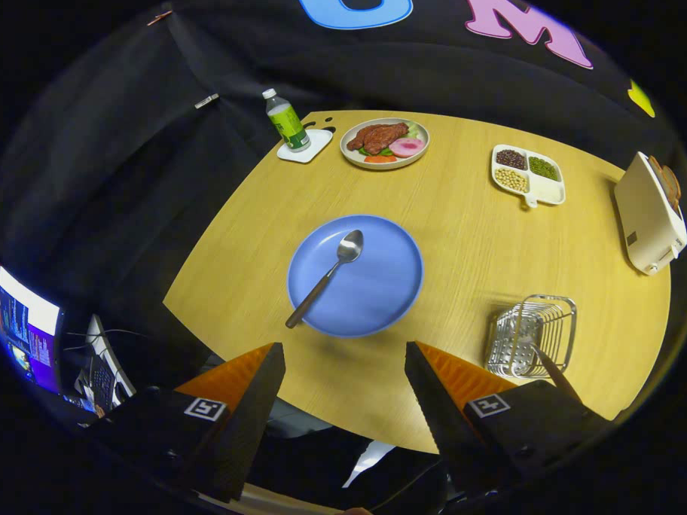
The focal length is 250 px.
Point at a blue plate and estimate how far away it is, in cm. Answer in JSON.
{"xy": [368, 295], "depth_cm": 34.6}
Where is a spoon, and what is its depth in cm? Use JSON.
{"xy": [352, 245], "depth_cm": 38.4}
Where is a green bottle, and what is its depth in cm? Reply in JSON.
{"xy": [282, 114], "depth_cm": 46.8}
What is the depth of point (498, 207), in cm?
36.1
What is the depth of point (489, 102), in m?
0.445
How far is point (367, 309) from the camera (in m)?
0.334
